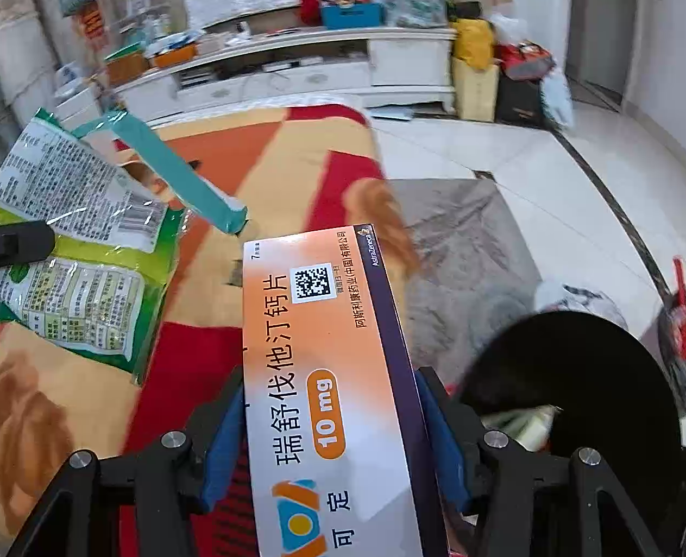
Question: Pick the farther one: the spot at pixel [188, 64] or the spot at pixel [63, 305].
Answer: The spot at pixel [188, 64].

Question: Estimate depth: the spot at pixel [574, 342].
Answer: 22.0 centimetres.

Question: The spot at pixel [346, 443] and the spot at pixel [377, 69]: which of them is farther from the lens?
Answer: The spot at pixel [377, 69].

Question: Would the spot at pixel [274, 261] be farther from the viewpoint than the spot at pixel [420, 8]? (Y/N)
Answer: N.

